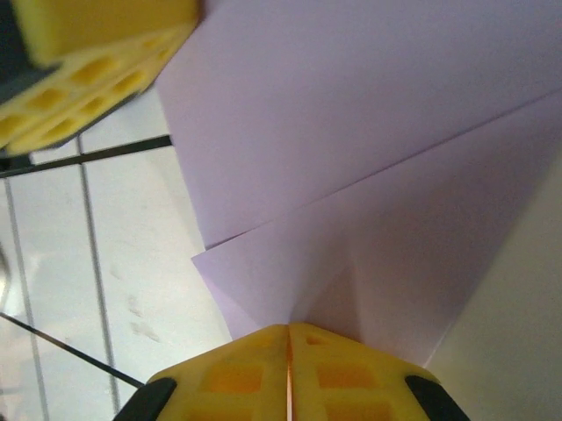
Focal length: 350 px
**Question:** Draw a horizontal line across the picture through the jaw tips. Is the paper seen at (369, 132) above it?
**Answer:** Yes.

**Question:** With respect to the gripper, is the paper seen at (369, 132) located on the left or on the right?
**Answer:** Right.

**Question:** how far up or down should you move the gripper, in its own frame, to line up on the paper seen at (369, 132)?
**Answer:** 5.5 centimeters up.

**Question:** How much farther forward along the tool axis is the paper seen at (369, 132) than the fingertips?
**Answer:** 0.8 centimeters.

